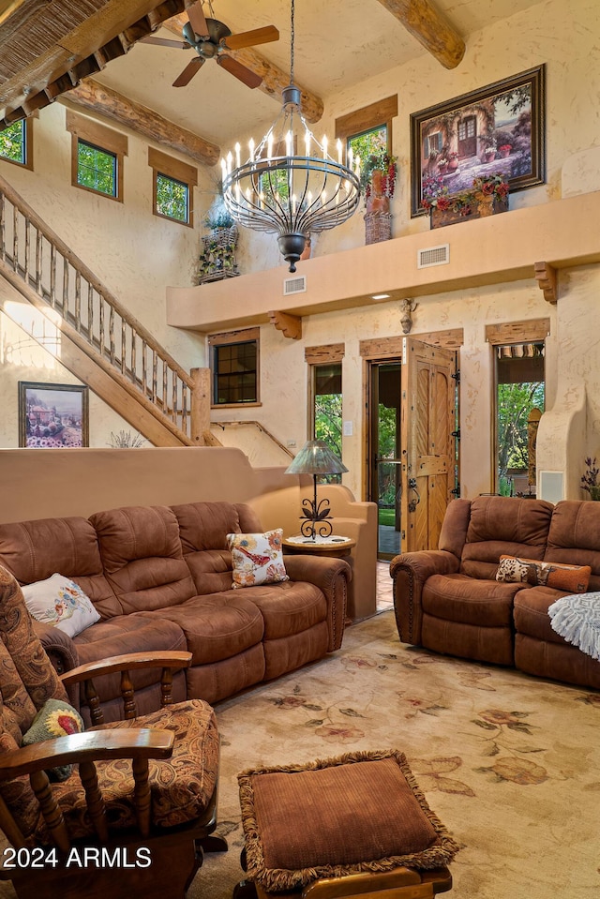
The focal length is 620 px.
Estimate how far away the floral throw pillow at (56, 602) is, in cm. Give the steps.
Opposite edges: (42, 580), (78, 635)
True span: about 31.1 cm
Apparent span = sqrt((78 - 42)^2 + (635 - 580)^2) = 66 px
Distance from the camera = focal length * true span / apparent span = 620 * 31.1 / 66 = 292.2 cm
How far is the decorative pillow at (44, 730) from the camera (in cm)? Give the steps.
Opposite edges: (70, 704), (50, 781)
True span: about 23.9 cm
Apparent span = sqrt((70 - 50)^2 + (781 - 704)^2) = 80 px
Distance from the camera = focal length * true span / apparent span = 620 * 23.9 / 80 = 185.2 cm
